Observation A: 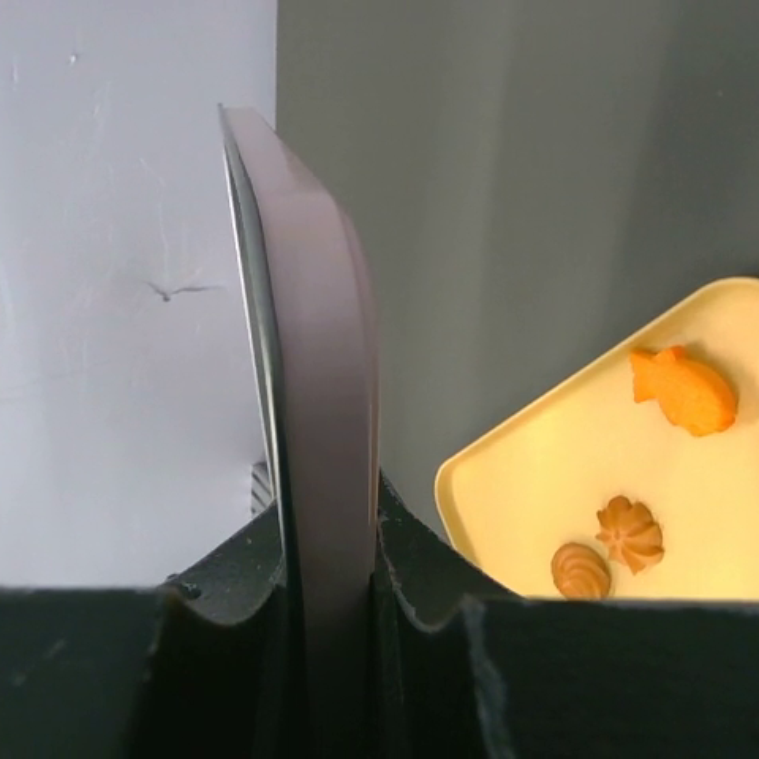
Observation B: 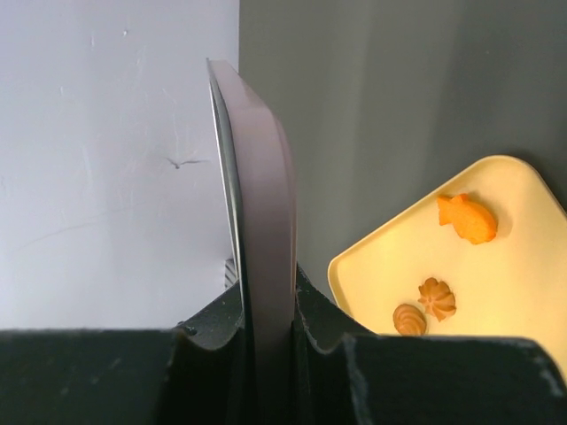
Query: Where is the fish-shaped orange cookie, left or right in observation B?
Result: right
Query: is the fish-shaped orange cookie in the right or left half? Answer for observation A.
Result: right
